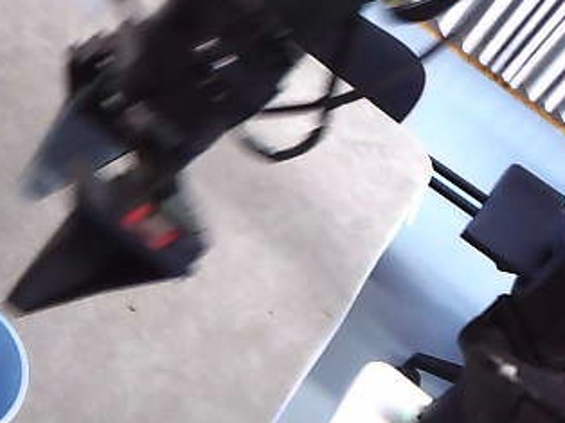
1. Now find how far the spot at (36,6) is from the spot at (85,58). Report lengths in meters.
0.467 metres
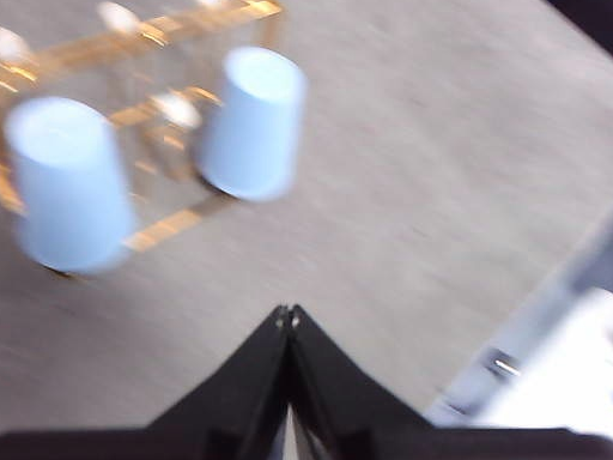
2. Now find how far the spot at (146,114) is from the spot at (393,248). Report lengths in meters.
0.287 metres
